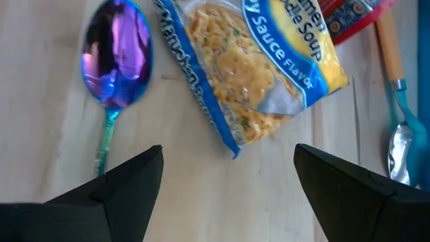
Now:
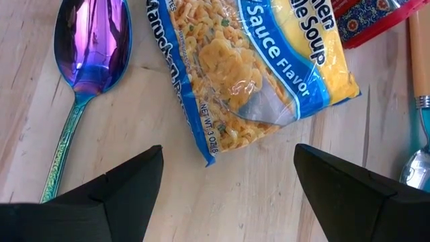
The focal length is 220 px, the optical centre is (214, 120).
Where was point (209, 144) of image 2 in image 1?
[236, 138]
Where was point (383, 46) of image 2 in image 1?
[359, 42]
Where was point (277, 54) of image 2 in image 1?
[282, 55]
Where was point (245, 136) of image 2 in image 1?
[265, 128]
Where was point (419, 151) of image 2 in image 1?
[399, 125]
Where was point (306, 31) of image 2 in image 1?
[303, 35]
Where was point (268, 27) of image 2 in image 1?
[272, 34]
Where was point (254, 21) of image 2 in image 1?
[260, 29]
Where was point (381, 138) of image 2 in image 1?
[368, 118]
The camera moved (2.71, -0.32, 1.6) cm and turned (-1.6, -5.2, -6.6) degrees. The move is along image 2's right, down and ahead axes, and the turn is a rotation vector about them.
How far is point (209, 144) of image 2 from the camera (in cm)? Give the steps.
In image 1: (236, 138)
Lens distortion: small
Without the rotation = (236, 138) rotated by (1.6, 5.2, 6.6) degrees = (254, 136)
Disparity in x = 254 − 209 = 45 px
Pixels from centre = 254 − 214 = 40 px
Depth = (focal length × move right − pixels from centre × move ahead) / disparity = (220 × 2.71 − 40 × 1.6) / 45 = (596.2 − 64) / 45 = 532.2 / 45 = 11.8 cm
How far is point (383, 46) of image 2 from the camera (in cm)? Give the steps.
In image 1: (359, 42)
Lens distortion: small
Without the rotation = (359, 42) rotated by (1.6, 5.2, 6.6) degrees = (400, 49)
Disparity in x = 400 − 383 = 17 px
Pixels from centre = 400 − 214 = 186 px
Depth = (focal length × move right − pixels from centre × move ahead) / disparity = (220 × 2.71 − 186 × 1.6) / 17 = (596.2 − 297.6) / 17 = 298.6 / 17 = 17.6 cm
